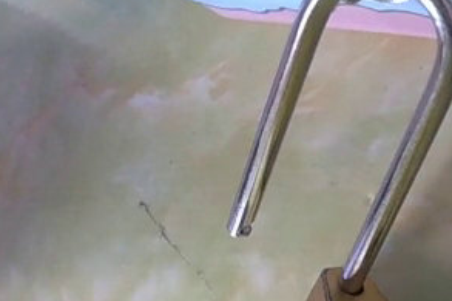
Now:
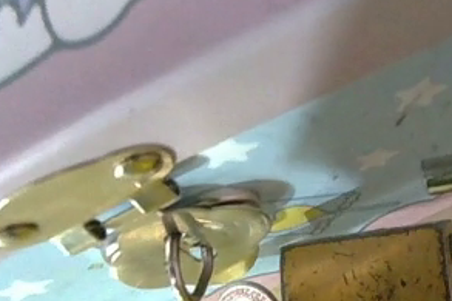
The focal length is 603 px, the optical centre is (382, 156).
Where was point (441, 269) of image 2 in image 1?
moved
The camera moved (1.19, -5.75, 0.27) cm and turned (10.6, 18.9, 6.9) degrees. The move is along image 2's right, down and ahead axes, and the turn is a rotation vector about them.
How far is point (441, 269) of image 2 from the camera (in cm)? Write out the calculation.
In image 1: it moved, so can't triangulate
Depth by eye ≈ 7.7 cm
